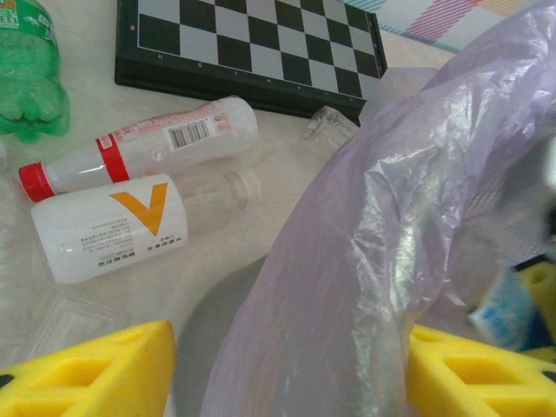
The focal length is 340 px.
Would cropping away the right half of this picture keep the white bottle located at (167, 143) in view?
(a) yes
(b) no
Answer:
(a) yes
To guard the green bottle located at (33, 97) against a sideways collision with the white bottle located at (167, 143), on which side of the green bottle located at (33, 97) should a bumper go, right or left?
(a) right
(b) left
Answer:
(a) right
